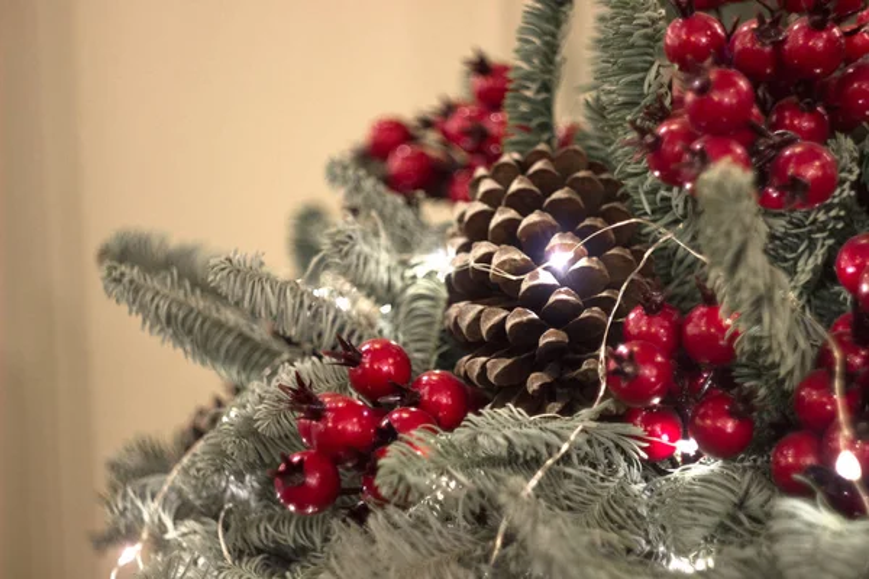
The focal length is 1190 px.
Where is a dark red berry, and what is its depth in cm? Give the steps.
Position in the image: (374, 366)
Endpoints: (325, 352), (409, 379)
Size in the image = √((409 − 325)² + (379 − 352)²) = 88 px
Physical size ≈ 2.5 cm
Depth = focal length × physical size / size in the image = 1190 × 2.5 / 88 = 33.8 cm
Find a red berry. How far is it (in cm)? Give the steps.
Position in the image: (671, 151)
Endpoints: (665, 181), (677, 117)
Size in the image = √((677 − 665)² + (181 − 117)²) = 65 px
Physical size ≈ 1.7 cm
Depth = focal length × physical size / size in the image = 1190 × 1.7 / 65 = 31.1 cm
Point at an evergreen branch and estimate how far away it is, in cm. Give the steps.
Position in the image: (752, 277)
Endpoints: (711, 170), (792, 387)
Size in the image = √((792 − 711)² + (387 − 170)²) = 232 px
Physical size ≈ 5.1 cm
Depth = focal length × physical size / size in the image = 1190 × 5.1 / 232 = 26.2 cm
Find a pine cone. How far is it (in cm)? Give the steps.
Position in the image: (538, 278)
Endpoints: (523, 408), (555, 154)
Size in the image = √((555 − 523)² + (408 − 154)²) = 256 px
Physical size ≈ 7.8 cm
Depth = focal length × physical size / size in the image = 1190 × 7.8 / 256 = 36.3 cm
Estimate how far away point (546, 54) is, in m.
0.418
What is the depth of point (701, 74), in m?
0.301
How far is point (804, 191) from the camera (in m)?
0.291
